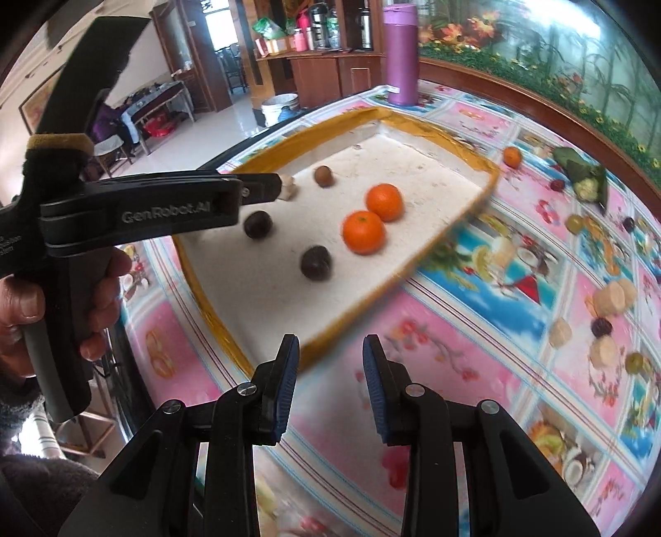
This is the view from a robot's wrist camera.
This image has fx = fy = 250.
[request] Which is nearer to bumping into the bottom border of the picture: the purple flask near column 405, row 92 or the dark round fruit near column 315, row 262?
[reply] the dark round fruit
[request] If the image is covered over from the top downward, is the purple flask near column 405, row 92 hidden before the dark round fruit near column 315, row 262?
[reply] yes
